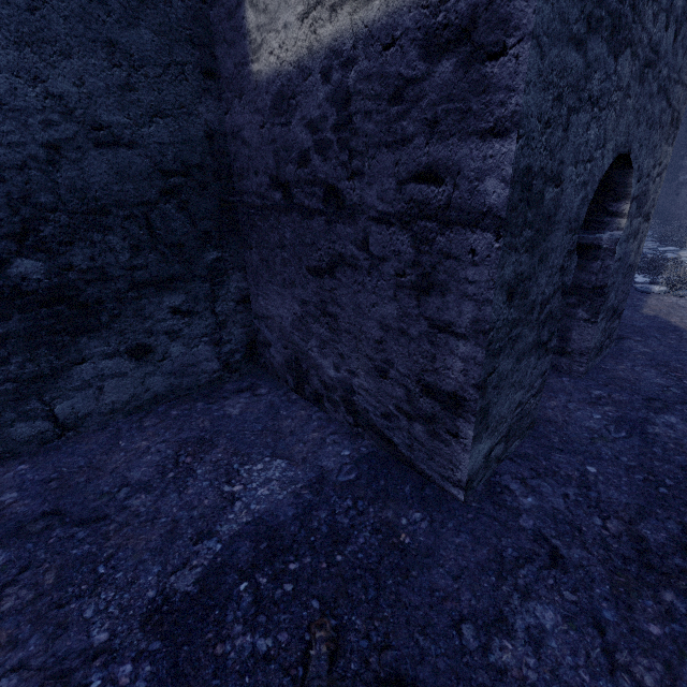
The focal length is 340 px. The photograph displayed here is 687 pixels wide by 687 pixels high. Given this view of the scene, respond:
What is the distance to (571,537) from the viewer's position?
1.88 meters

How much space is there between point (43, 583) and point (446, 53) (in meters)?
3.11

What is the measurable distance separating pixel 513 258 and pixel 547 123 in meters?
0.57

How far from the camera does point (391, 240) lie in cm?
194

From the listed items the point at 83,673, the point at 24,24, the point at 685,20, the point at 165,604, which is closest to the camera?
the point at 83,673

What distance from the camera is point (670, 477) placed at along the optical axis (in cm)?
227

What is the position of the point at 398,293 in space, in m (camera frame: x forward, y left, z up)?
(2.01, -0.32, 0.29)

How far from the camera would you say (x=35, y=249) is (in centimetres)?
235

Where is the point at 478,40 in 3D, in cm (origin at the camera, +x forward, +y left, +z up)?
(134, -53, 119)

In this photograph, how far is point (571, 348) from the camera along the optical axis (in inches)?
137

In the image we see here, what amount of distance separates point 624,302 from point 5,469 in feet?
19.4

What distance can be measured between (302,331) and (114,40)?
93.0 inches

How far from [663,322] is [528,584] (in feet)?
16.9

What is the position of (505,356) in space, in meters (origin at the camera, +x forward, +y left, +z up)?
(1.90, -0.89, -0.07)

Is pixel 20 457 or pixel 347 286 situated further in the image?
pixel 20 457

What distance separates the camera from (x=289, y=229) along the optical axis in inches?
104

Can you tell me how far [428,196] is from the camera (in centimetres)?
169

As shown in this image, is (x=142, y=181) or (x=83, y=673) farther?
(x=142, y=181)

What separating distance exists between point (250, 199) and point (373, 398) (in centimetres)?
198

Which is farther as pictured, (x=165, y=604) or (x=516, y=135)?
(x=165, y=604)

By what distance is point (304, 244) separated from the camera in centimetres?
256

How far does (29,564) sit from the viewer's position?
5.93 ft

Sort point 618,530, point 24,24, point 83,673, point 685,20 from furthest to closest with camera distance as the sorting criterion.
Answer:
point 685,20, point 24,24, point 618,530, point 83,673
